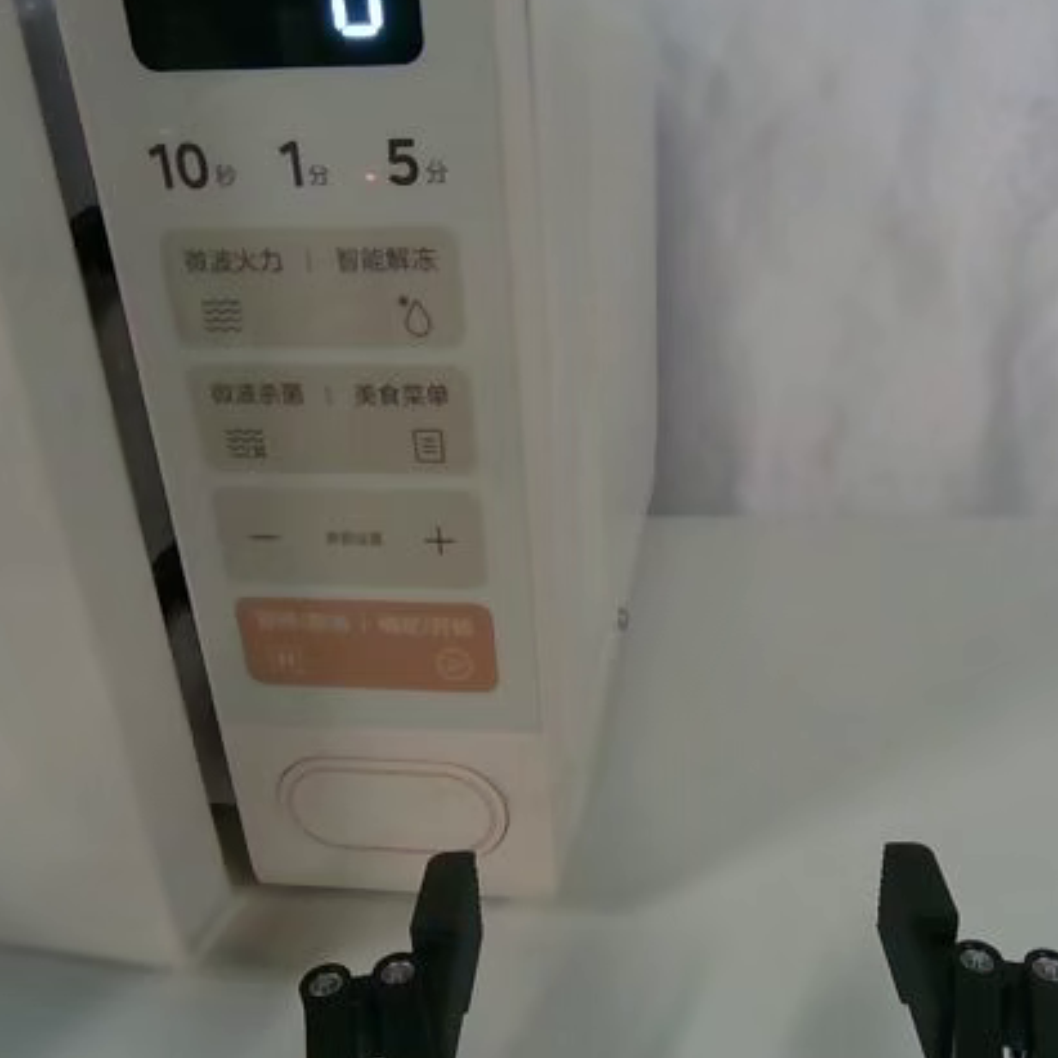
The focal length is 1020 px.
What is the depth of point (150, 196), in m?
0.186
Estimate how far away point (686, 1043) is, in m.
0.233
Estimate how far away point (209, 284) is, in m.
0.192
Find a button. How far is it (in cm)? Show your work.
Position in the image: (395, 807)
Edges: (281, 801), (507, 811)
Span in the image = √((507 - 281)² + (811 - 801)²) = 226 px
Real span ≈ 5.6 cm
Distance from the camera = focal length · real span / span in the image = 1020 · 5.6 / 226 = 25.3 cm
